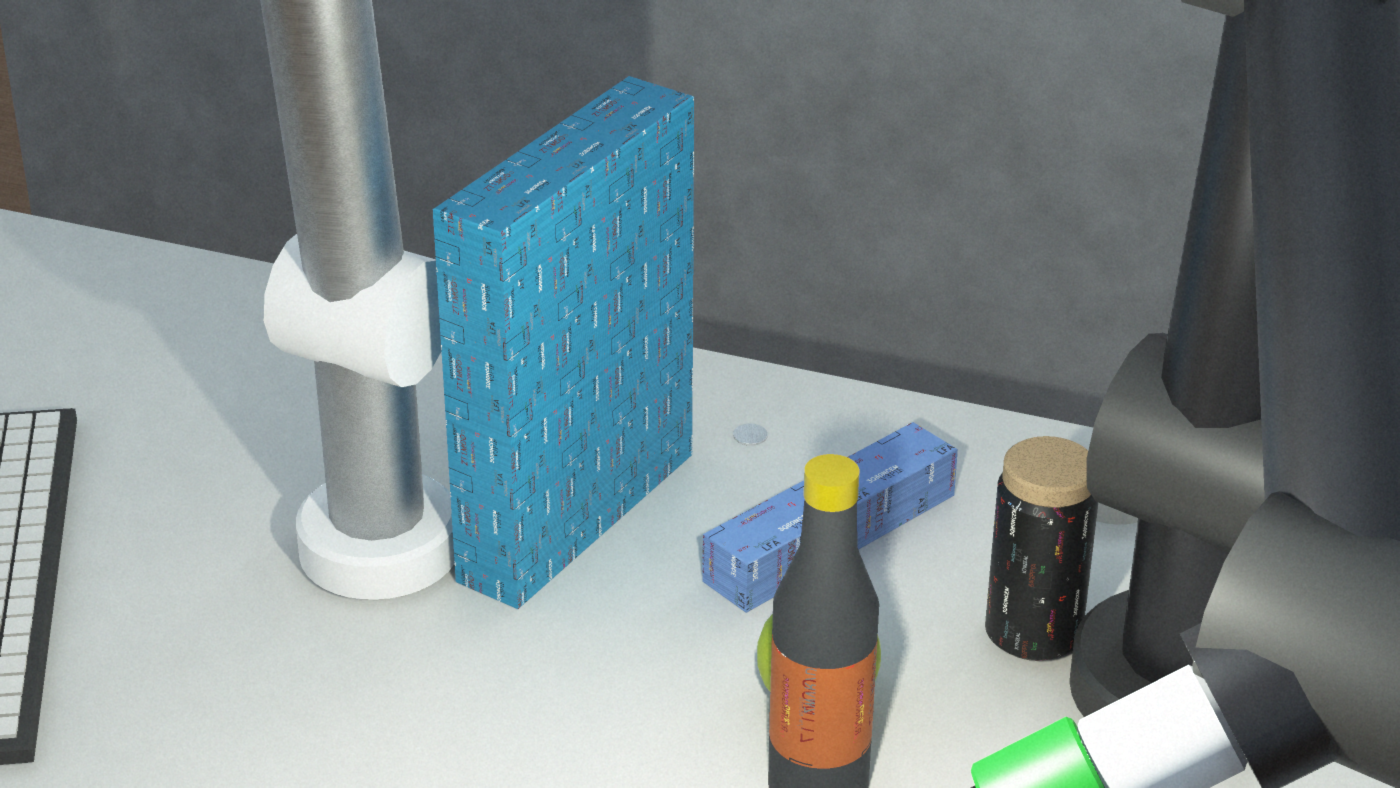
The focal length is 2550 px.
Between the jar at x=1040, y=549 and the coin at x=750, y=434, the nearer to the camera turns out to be the jar.
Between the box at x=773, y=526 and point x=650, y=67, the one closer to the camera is the box at x=773, y=526.
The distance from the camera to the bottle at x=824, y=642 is 1.4 m.
